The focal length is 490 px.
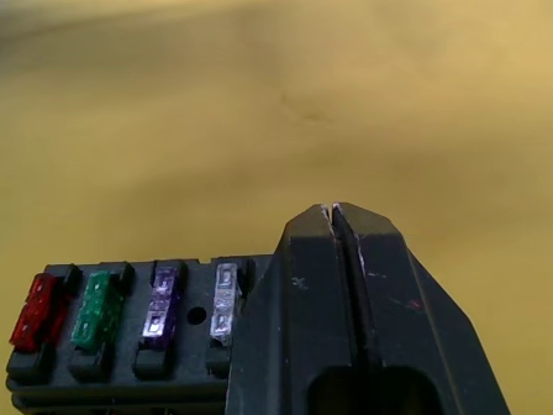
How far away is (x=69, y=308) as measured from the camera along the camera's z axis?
126 millimetres

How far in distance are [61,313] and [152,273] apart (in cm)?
2.4

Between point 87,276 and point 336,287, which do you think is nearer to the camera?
point 336,287

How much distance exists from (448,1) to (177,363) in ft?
0.698

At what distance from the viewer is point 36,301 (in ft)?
0.399

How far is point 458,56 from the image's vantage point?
20.4cm

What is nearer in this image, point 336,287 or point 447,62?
point 336,287

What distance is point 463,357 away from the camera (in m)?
0.063

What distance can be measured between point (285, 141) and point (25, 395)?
0.378 ft

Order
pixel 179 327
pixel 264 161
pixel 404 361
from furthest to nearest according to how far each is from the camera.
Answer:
pixel 264 161 → pixel 179 327 → pixel 404 361

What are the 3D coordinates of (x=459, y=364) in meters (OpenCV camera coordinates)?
(0.023, 0.020, 0.062)

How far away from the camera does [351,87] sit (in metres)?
0.199

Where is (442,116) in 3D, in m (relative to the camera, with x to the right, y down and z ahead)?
(0.064, -0.035, 0.181)

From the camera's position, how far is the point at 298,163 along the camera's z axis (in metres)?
0.175

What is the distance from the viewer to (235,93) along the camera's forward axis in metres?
0.206

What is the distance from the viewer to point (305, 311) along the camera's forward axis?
0.207ft

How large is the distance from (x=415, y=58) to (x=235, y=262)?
0.438ft

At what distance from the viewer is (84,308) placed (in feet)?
0.395

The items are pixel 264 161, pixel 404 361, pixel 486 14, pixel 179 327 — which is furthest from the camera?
pixel 486 14

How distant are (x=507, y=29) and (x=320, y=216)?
7.02 inches

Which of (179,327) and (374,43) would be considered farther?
(374,43)

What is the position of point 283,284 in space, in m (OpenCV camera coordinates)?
(0.001, 0.011, 0.070)
